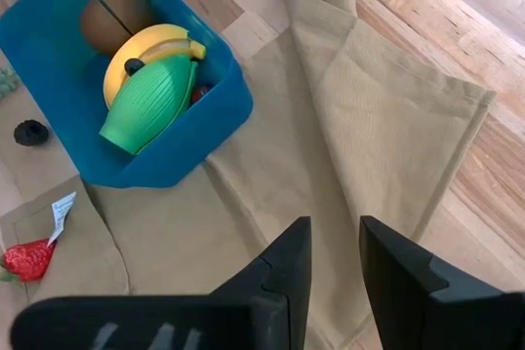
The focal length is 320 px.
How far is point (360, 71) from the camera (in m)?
0.250
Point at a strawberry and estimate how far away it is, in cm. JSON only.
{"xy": [25, 258], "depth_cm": 24.8}
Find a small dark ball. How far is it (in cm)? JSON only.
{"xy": [30, 131], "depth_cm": 28.4}
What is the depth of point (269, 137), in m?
0.262
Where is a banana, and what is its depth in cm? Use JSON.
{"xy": [162, 41], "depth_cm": 26.1}
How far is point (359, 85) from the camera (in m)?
0.248
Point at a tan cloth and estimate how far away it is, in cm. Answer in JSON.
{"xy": [344, 151], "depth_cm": 23.5}
